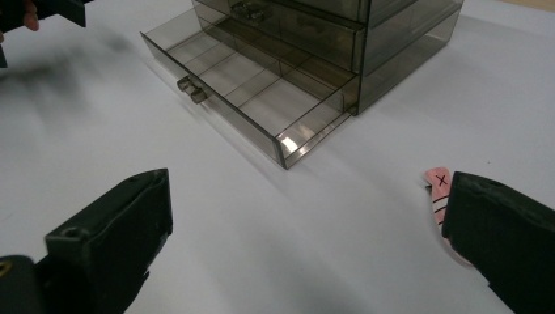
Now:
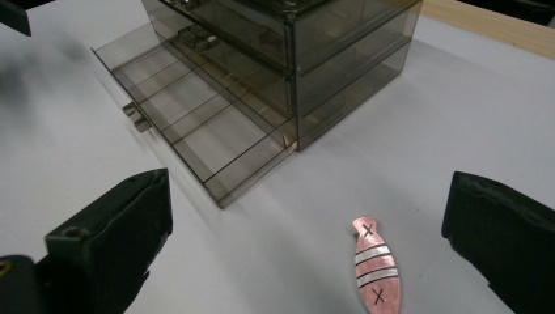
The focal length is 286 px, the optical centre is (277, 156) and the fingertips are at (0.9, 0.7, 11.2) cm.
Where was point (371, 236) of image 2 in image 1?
[446, 185]
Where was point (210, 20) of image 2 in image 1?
out of view
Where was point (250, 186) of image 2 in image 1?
[312, 148]
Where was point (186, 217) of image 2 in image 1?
[250, 179]
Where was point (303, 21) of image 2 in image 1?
out of view
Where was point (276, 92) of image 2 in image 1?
[340, 52]
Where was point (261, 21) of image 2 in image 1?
out of view
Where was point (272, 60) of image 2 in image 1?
[340, 16]
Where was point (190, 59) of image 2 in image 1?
[237, 37]
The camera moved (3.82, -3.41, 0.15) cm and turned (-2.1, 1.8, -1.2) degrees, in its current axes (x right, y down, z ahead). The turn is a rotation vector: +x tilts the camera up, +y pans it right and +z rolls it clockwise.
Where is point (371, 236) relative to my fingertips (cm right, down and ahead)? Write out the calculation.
In image 1: (446, 185)
Lens distortion: small
Without the rotation = (446, 185) rotated by (2.1, -1.8, 1.2) degrees = (433, 177)
Disparity in x = 433 - 371 = 62 px
Pixels from centre = 433 - 277 = 156 px
Depth = (focal length × move right - pixels from centre × move ahead) / disparity = (286 × 3.82 - 156 × 0.15) / 62 = (1092.52 - 23.4) / 62 = 1069.12 / 62 = 17.2 cm
Right of the camera = (x - centre x) × depth / focal length = (371 - 277) × 17.2 / 286 = 5.7 cm
Down from the camera = (y - centre y) × depth / focal length = (236 - 156) × 17.2 / 286 = 4.8 cm
Offset = (right, down, depth) - fingertips = (5.7, 4.8, 17.2) - (0.9, 0.7, 11.2) = (4.8, 4.1, 6.0) cm
Between the fingers? no
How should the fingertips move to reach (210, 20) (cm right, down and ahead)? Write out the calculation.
In image 1: out of view, so can't triangulate
Estimated depth ≈ 20.4 cm
Right of the camera = (x - centre x) × depth / focal length = (210 - 277) × 20.4 / 286 = -4.8 cm
Down from the camera = (y - centre y) × depth / focal length = (20 - 156) × 20.4 / 286 = -9.7 cm
Offset = (right, down, depth) - fingertips = (-4.8, -9.7, 20.4) - (0.9, 0.7, 11.2) = (-5.7, -10.4, 9.2) cm
Between the fingers? no
